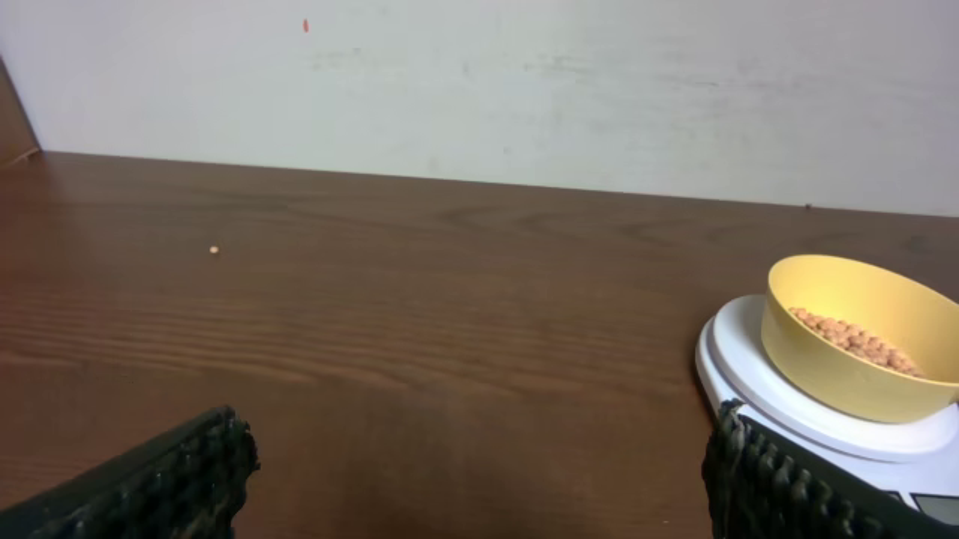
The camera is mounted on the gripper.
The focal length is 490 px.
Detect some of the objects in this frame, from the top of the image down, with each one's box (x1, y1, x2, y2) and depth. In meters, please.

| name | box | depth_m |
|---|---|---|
| yellow bowl | [761, 255, 959, 422] | 0.313 |
| white kitchen scale | [695, 295, 959, 526] | 0.269 |

